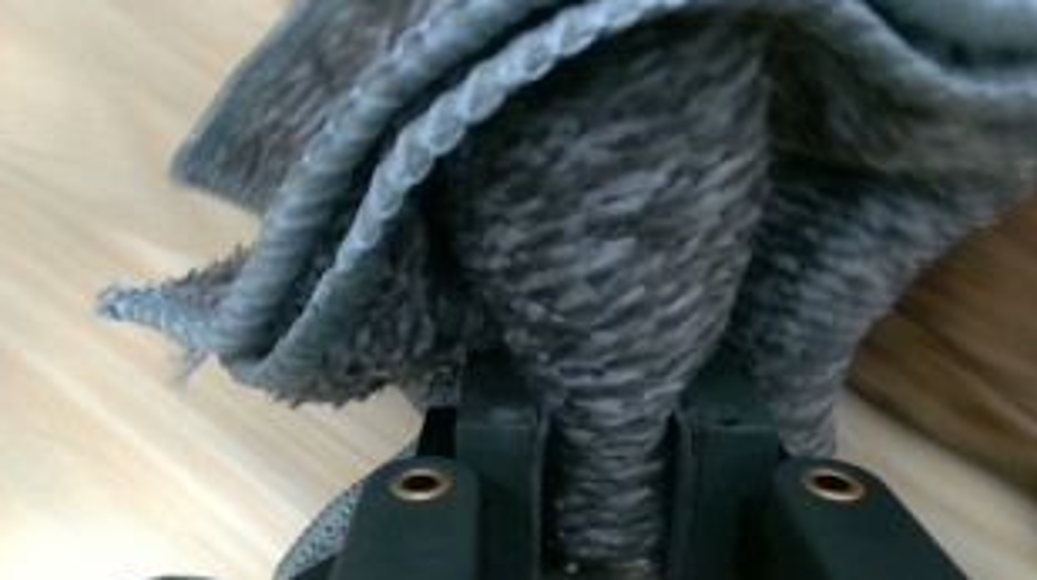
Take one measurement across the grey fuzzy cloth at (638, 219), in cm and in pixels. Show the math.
Physical size ≈ 8.1 cm
Opposite edges: (299, 3), (851, 354)
Size in pixels = √((851 − 299)² + (354 − 3)²) = 654 px
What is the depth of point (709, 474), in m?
0.08
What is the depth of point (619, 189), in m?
0.07
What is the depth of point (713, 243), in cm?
7.6
